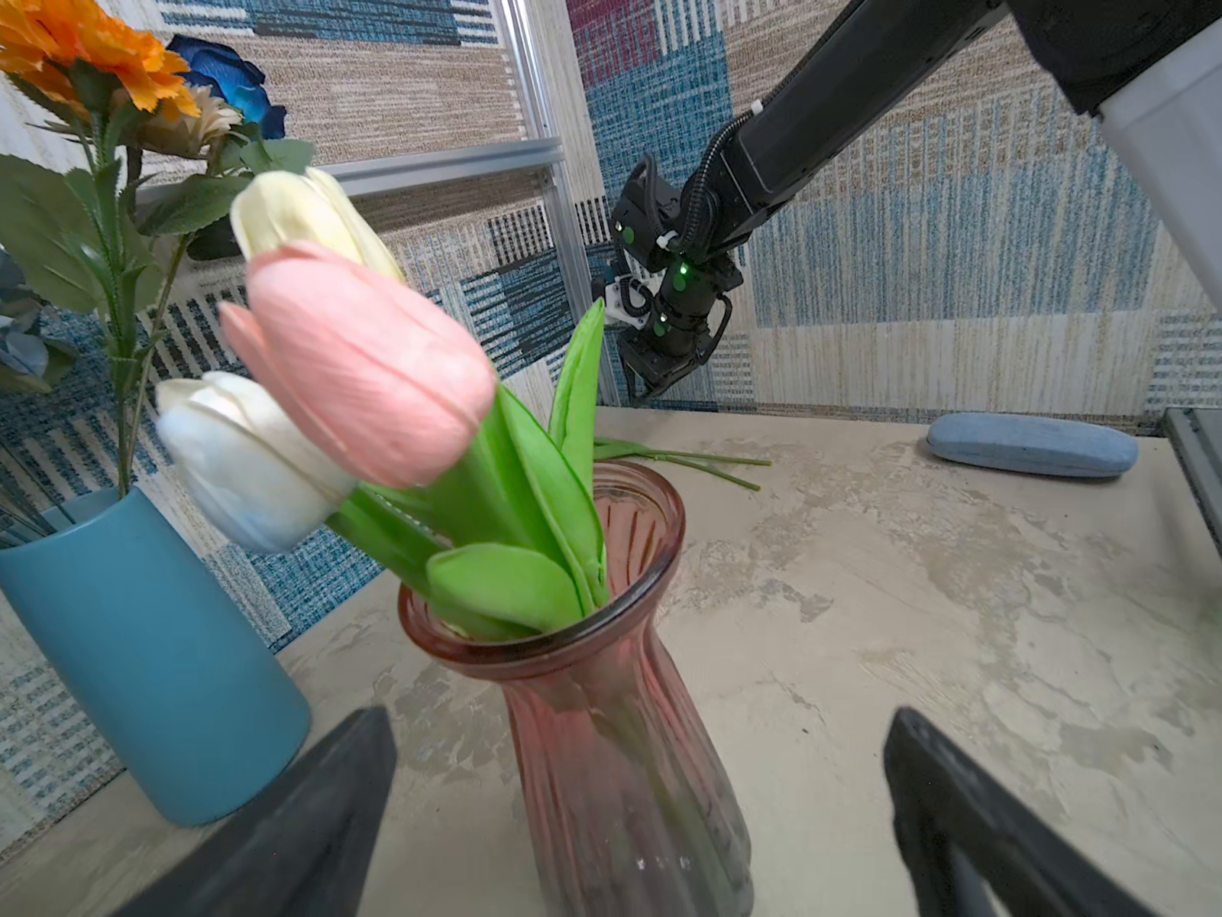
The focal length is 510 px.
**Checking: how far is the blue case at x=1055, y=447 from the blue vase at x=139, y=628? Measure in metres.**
That's roughly 0.711 metres.

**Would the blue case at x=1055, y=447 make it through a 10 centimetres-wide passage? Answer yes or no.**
Yes

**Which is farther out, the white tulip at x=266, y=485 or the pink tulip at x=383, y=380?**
That would be the white tulip.

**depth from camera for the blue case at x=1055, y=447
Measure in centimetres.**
That's 46.6 centimetres.

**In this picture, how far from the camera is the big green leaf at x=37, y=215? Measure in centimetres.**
Its depth is about 27.6 centimetres.

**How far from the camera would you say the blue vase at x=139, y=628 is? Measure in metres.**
Somewhere near 0.314 metres.

